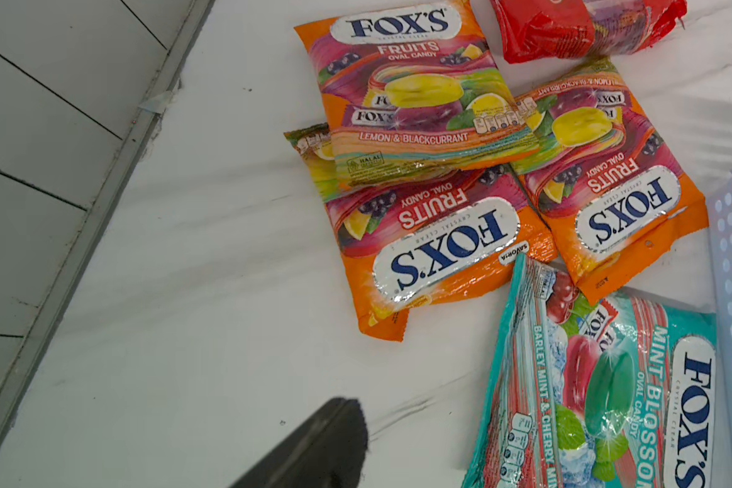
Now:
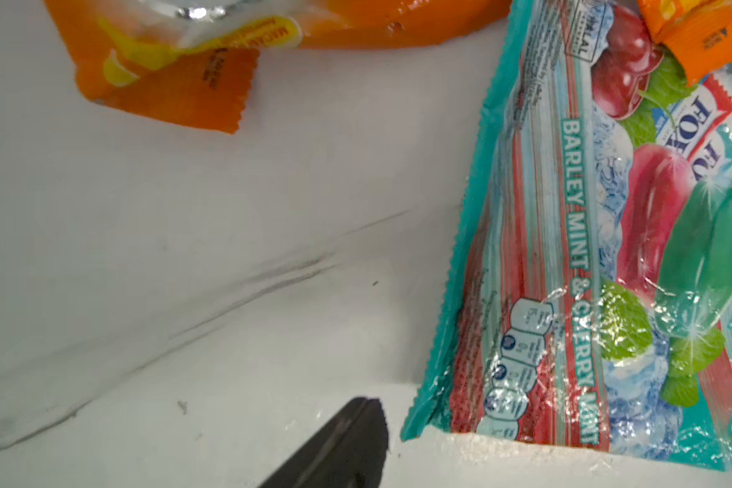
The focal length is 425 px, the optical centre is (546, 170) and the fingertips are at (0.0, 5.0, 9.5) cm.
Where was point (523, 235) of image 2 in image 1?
[517, 381]
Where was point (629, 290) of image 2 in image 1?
[570, 410]
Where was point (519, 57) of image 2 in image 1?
[515, 300]
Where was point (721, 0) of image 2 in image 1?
[606, 264]
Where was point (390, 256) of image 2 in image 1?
[458, 398]
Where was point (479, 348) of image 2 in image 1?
[497, 440]
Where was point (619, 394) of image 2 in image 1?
[568, 469]
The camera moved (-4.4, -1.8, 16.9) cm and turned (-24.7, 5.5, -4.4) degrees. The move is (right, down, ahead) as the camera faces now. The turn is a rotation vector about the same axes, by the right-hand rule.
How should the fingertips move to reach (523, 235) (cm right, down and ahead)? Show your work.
In image 1: (517, 381)
Lens distortion: small, but non-square pixels can throw off triangulation
Depth ≈ 12.2 cm
Right of the camera ≈ -0.7 cm
Down from the camera ≈ 1.7 cm
Offset = (right, down, depth) - fingertips = (-0.7, 1.7, 12.2) - (0.0, 5.0, 9.5) = (-0.7, -3.3, 2.7) cm
Is that point where the fingertips would close? no
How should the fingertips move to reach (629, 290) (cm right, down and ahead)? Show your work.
In image 1: (570, 410)
Lens distortion: small
Corrected for the turn = (570, 410) rotated by (24.7, -5.5, 4.4) degrees = (519, 205)
Parallax in x = 519 - 629 = -110 px
Pixels from centre = 519 - 546 = -27 px
Depth = (focal length * move right - pixels from centre * move ahead) / parallax = (425 * (-4.4) - (-27) * 16.9) / (-110) = (-1870 - (-456.3)) / (-110) = -1413.7 / (-110) = 12.9 cm
Right of the camera ≈ 2.5 cm
Down from the camera ≈ 3.4 cm
Offset = (right, down, depth) - fingertips = (2.5, 3.4, 12.9) - (0.0, 5.0, 9.5) = (2.5, -1.6, 3.4) cm
Is that point where the fingertips would close? no
